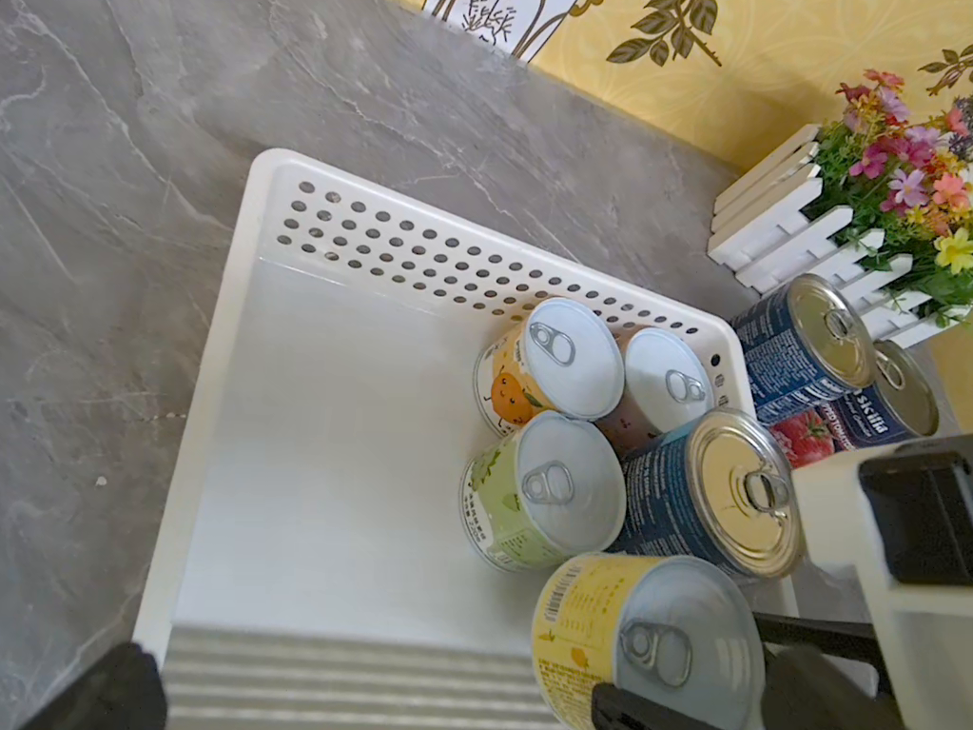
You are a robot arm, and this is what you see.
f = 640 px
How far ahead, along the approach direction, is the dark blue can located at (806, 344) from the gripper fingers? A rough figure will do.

32 centimetres forward.

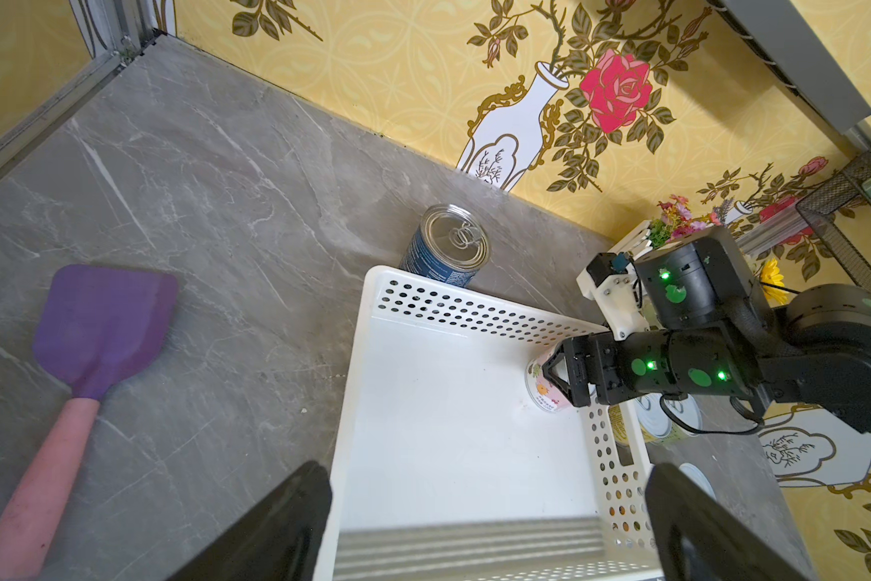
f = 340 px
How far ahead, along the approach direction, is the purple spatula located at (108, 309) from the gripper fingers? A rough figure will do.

18 centimetres forward.

